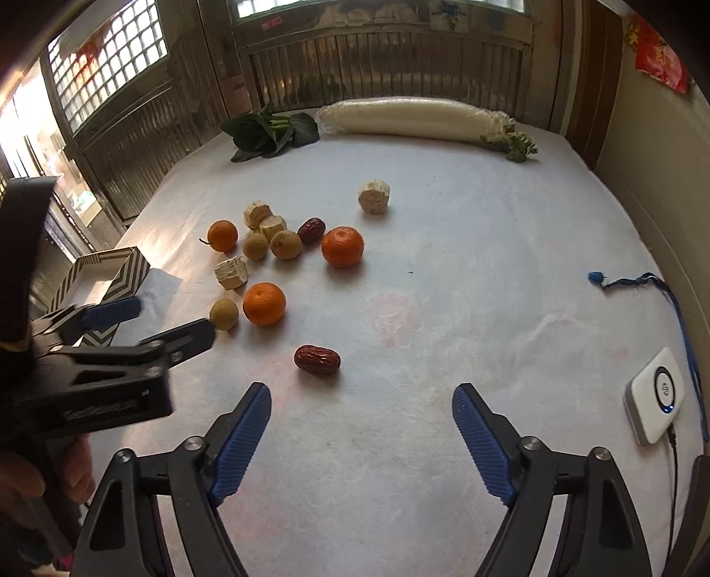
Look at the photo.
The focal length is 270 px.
Input: Which is nearer to us in this shot, the surface at (418, 191) or the surface at (546, 376)?
Output: surface at (546, 376)
Input: Which is nearer to us in this shot, the surface at (323, 452) or the surface at (159, 362)?
Output: surface at (159, 362)
Input: Which is nearer to us in this shot, the surface at (574, 196) or the surface at (382, 107)?
Output: surface at (574, 196)
Input: Distance of the surface at (435, 165) from the lens? Measure in cm. A rough figure will do.
Output: 30
Input: What distance separates the surface at (574, 196) from the surface at (435, 165)? Measure in cm. A rough figure will do.
Output: 20
